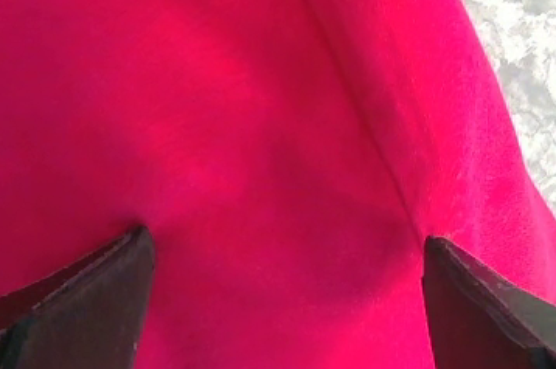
[request] What's the approach-axis offset to the red cloth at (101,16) from the fingertips? Give it in mm.
[reply] 27 mm
[request] gripper to the red cloth: go left or go right?
[reply] left
